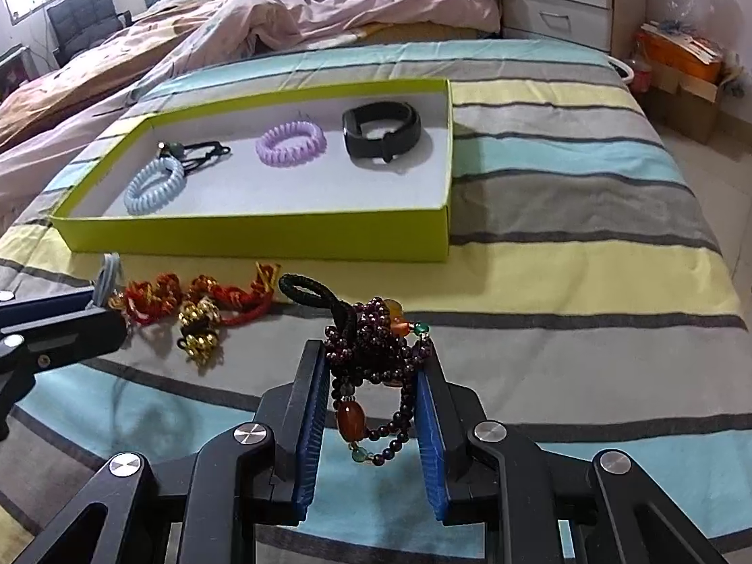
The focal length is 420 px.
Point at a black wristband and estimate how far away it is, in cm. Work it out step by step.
Location: (396, 142)
Edge pixels: (344, 137), (421, 126)
Span in the image = √((421 − 344)² + (137 − 126)²) = 78 px
Physical span ≈ 5.1 cm
Distance = focal length × physical span / span in the image = 420 × 5.1 / 78 = 27.5 cm
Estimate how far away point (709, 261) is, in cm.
16.6
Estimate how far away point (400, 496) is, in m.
0.126
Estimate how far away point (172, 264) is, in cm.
23.3
